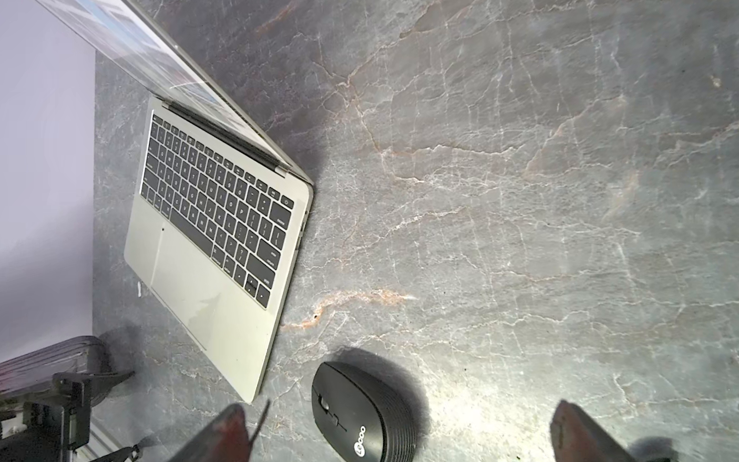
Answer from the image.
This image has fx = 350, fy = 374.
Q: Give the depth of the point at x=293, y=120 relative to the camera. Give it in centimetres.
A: 32.6 centimeters
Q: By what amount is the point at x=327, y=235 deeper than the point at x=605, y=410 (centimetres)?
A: 12.0 centimeters
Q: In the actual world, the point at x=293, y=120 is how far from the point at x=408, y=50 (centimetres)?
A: 12.4 centimeters
